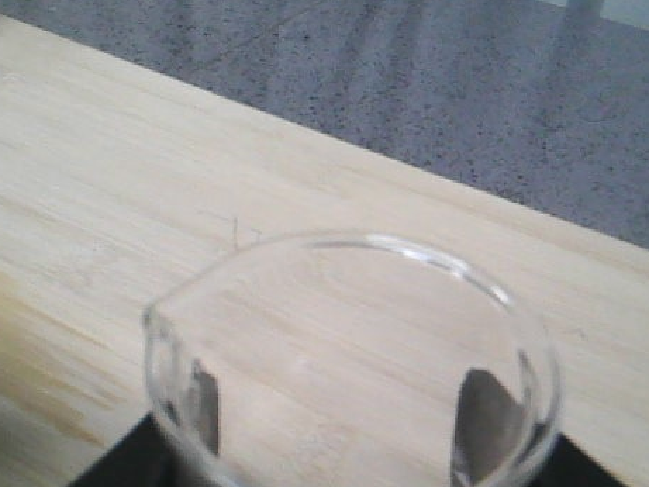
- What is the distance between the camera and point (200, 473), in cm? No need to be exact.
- 9 cm
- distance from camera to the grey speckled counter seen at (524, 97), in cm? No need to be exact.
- 36 cm
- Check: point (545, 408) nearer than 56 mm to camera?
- no
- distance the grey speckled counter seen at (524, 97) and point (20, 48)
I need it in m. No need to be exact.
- 0.24 m
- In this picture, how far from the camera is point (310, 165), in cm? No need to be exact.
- 24 cm
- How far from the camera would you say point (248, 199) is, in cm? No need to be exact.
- 21 cm
